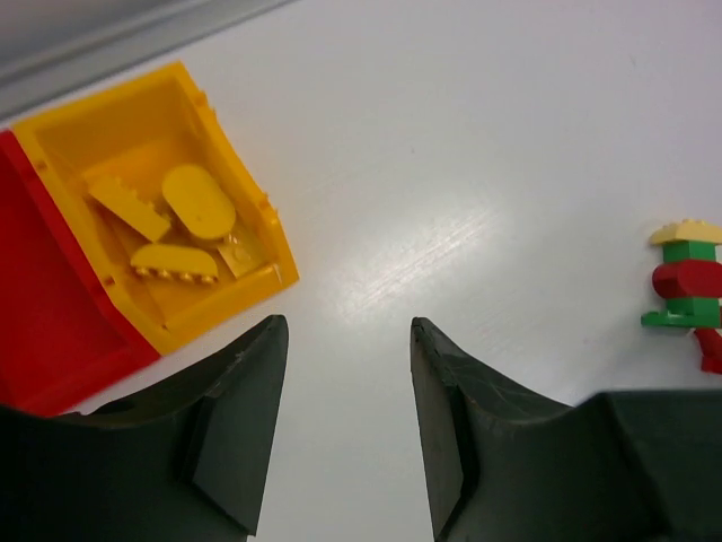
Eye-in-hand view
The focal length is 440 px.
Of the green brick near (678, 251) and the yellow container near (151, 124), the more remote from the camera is the green brick.
